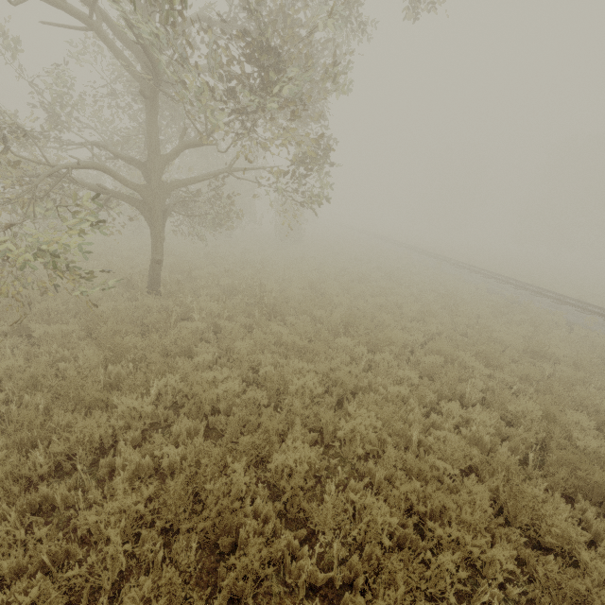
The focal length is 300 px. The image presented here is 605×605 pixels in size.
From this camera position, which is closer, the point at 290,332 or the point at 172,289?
the point at 290,332

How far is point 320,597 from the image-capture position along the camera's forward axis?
3.16 metres

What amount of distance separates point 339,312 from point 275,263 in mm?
7115

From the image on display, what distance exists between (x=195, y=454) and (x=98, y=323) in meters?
4.62

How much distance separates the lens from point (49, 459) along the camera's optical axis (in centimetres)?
387

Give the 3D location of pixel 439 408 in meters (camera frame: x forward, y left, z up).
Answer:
(6.48, -2.93, -2.28)

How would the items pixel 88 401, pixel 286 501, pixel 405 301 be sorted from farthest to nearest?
pixel 405 301, pixel 88 401, pixel 286 501

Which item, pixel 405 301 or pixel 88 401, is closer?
pixel 88 401

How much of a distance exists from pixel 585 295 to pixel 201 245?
81.1ft

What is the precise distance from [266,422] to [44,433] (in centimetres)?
302

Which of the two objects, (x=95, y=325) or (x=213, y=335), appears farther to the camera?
(x=213, y=335)

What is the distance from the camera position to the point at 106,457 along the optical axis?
14.2ft

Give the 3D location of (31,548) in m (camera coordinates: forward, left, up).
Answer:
(2.91, 2.61, -2.37)

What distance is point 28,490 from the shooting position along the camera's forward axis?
3.75 m

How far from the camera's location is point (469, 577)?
3.56 meters

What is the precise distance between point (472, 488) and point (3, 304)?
10.8 metres

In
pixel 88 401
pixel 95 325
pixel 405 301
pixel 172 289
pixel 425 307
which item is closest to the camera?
pixel 88 401

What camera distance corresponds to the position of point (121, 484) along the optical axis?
3.50 m

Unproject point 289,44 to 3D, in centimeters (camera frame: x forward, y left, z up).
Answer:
(579, 24, 493)

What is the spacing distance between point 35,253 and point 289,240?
19.6 m

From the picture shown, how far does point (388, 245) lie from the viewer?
31047 mm

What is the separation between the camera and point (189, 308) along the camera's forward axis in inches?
348

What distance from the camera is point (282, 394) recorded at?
227 inches
